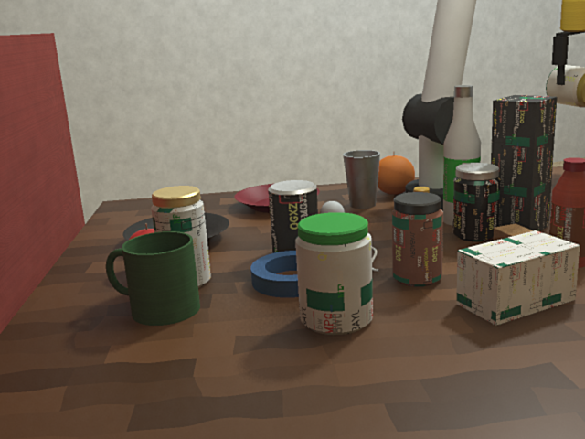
**Question:** For my depth test, please say which of the jar located at (335, 273) and point (547, 145) is the farther object. Tell me briefly.
**Answer:** Point (547, 145), I'd say.

**Question:** depth of the bottle located at (569, 206)
Tell me briefly.
**Answer:** Close to 855 millimetres.

**Question:** Tell me if the box located at (524, 158) is farther away than point (236, 219). Yes or no?
**Answer:** no

**Question:** Which is further off, point (506, 68) or point (193, 172)? Tell me briefly.
**Answer:** Looks like point (506, 68).

**Question:** Which lies at a shorter distance from the camera: point (106, 287) or point (17, 54)? Tell me briefly.
**Answer:** Point (106, 287) is nearer.

